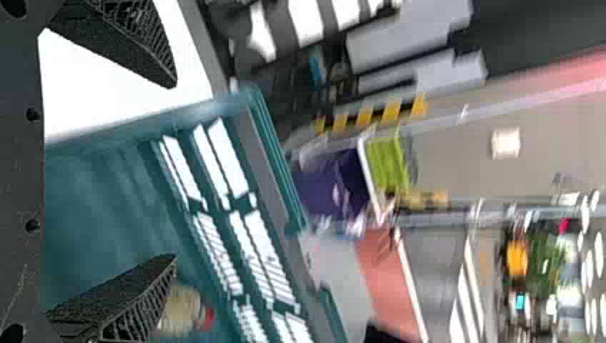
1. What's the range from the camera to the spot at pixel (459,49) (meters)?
Roughly 1.0 metres.
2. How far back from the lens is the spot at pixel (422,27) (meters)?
It's 1.7 metres away.
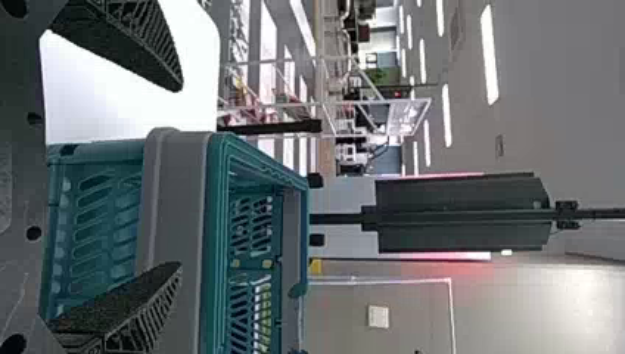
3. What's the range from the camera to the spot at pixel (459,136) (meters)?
Roughly 5.1 metres.
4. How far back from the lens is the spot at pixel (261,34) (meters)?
It's 3.6 metres away.
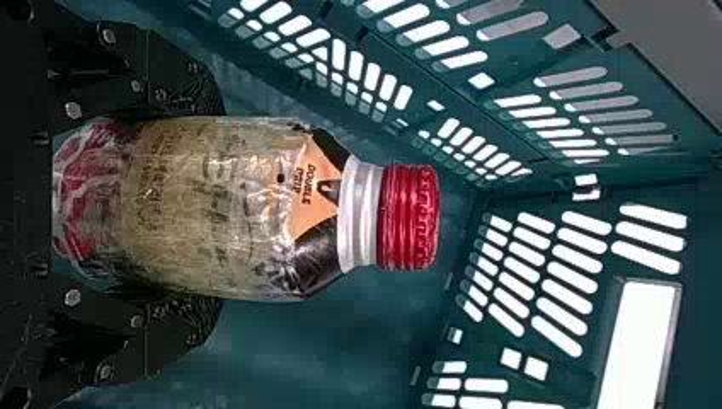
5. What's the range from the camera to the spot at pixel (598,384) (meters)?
Roughly 0.2 metres.
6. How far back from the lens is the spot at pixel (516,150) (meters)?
It's 0.3 metres away.
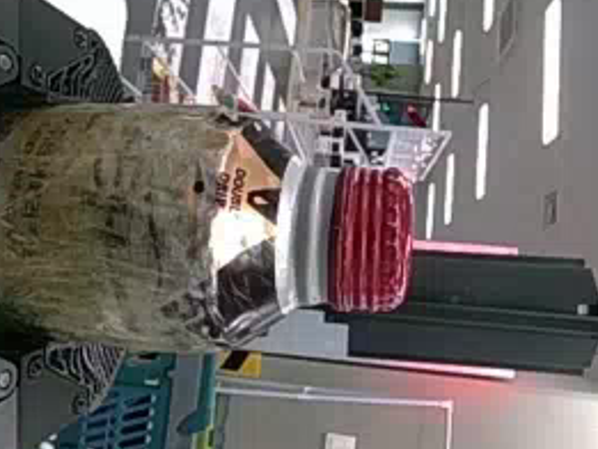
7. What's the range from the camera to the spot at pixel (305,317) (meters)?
Roughly 2.2 metres.
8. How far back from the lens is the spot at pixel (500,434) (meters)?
It's 2.0 metres away.
